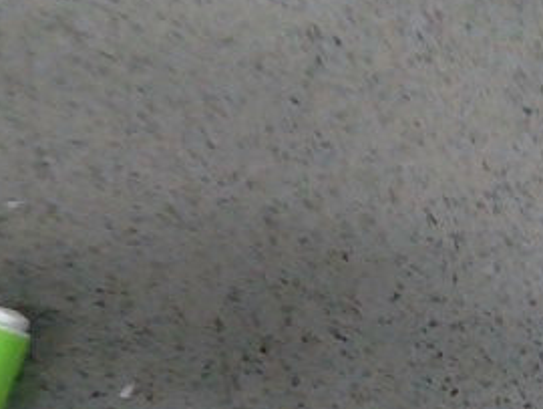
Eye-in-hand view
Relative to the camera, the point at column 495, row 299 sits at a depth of 27 cm.
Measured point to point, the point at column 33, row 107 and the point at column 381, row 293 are 12 cm apart.
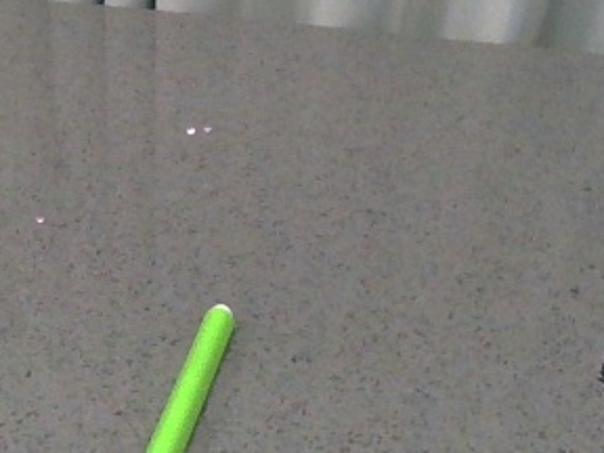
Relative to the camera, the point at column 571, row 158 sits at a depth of 60 cm.
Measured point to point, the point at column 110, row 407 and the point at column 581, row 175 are 36 cm apart.
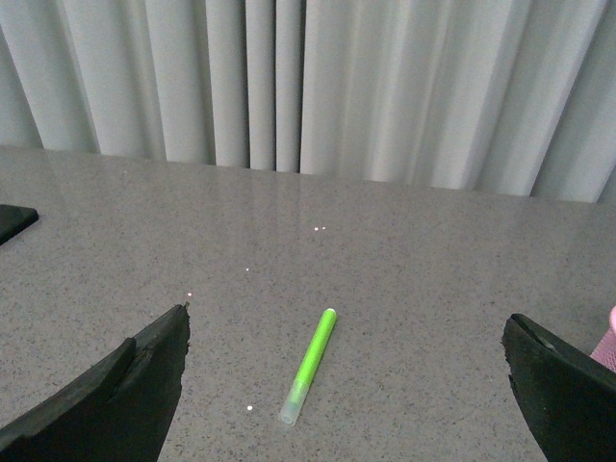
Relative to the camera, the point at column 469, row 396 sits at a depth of 34 cm.
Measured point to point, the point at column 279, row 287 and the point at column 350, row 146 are 36 cm apart.
